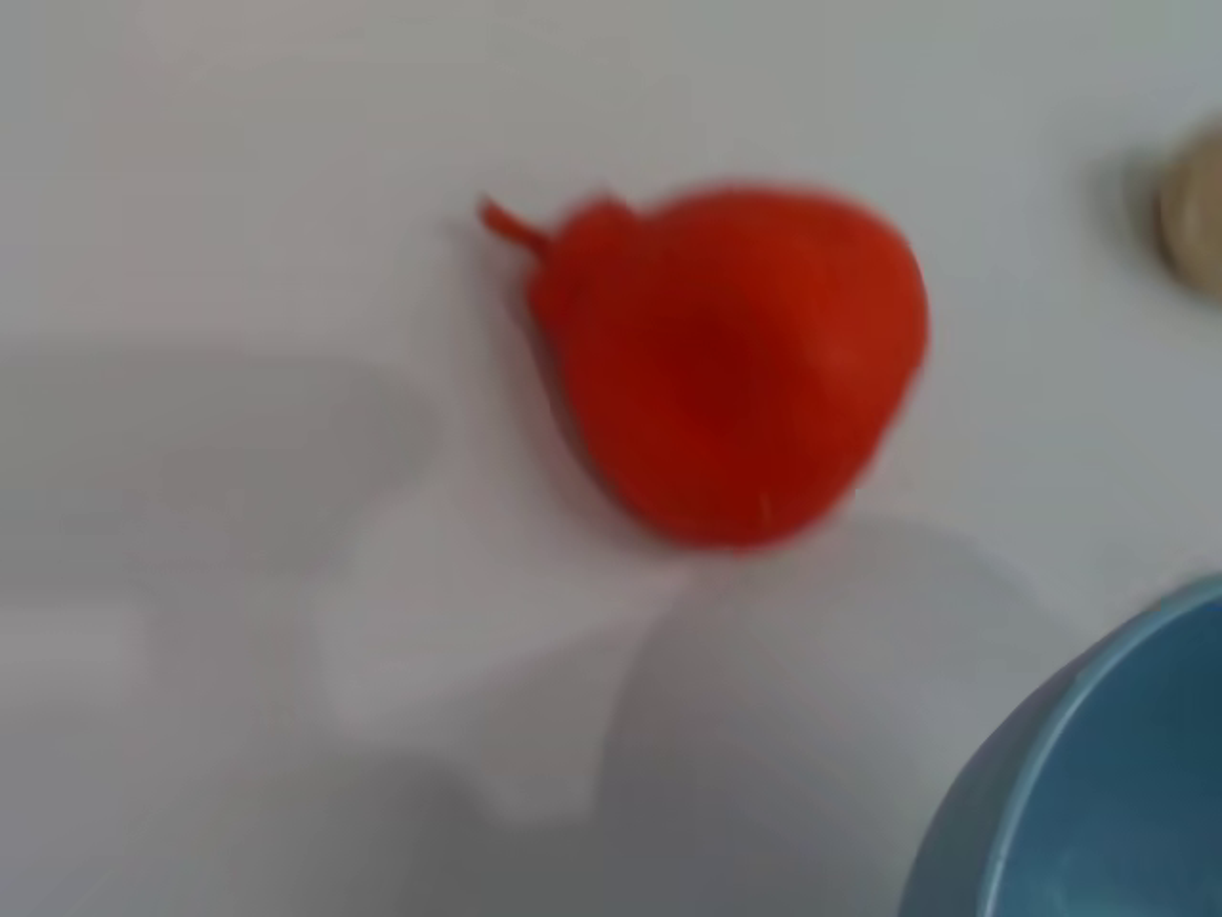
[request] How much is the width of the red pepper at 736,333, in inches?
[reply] about 3.1 inches
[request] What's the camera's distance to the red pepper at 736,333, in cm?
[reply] about 23.0 centimetres
